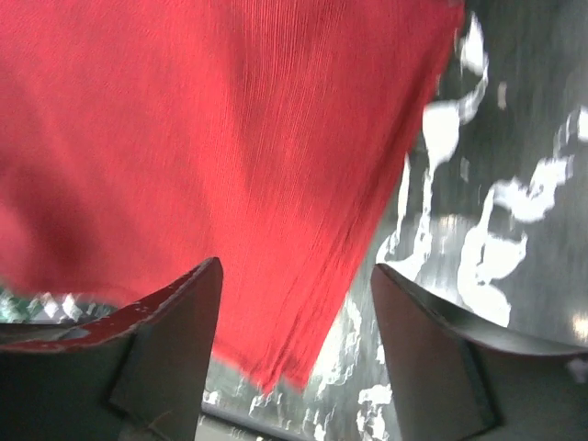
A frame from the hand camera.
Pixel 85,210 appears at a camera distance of 9.5 inches.
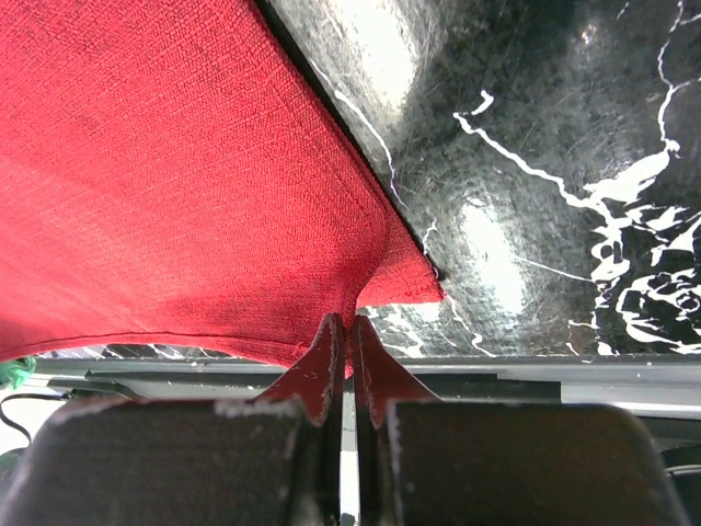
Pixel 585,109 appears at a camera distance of 3.8 inches.
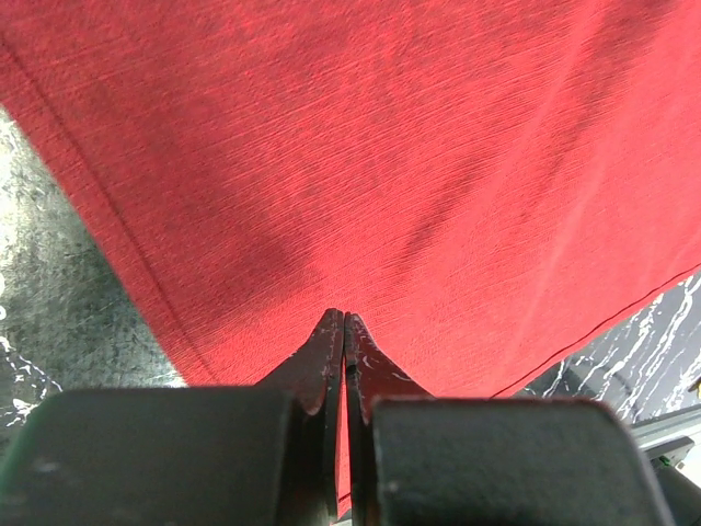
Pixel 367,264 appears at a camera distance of 6.8 inches.
